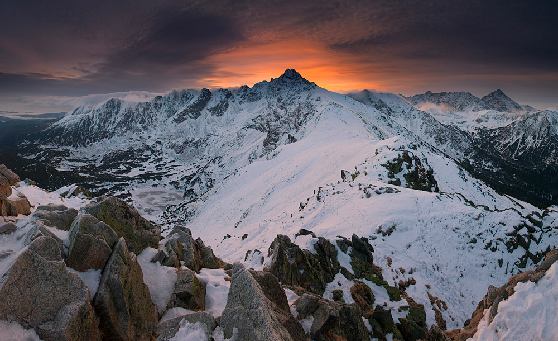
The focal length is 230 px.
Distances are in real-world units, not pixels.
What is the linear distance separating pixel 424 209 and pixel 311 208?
12.4 meters

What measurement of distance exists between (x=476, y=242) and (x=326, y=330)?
17.8 meters

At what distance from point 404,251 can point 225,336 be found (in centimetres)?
1672

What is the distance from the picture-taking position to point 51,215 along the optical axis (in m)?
10.2

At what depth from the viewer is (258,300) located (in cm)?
686

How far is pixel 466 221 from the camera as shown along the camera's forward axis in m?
20.0

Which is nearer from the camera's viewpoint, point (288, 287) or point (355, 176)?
point (288, 287)

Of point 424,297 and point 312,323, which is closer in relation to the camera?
point 312,323

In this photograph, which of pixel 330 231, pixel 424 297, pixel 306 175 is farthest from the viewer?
pixel 306 175

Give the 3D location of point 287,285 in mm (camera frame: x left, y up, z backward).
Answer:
(-494, -6549, -12891)

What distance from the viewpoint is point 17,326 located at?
208 inches

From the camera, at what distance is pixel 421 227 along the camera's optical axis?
20172 millimetres

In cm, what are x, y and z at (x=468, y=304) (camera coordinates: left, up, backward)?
(-1301, -919, -1546)

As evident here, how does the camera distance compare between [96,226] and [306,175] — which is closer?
[96,226]

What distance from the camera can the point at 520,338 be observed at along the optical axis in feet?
26.6

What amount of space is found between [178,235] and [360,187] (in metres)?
21.2

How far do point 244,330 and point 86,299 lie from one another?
448cm

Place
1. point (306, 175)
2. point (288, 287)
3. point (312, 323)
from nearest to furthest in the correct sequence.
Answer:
1. point (312, 323)
2. point (288, 287)
3. point (306, 175)

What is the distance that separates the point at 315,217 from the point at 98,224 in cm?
2125

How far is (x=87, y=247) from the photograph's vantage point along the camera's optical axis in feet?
25.7

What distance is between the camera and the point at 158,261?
34.7ft

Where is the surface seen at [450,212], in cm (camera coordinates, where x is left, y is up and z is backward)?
(-1585, -385, -2092)

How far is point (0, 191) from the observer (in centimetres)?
1098
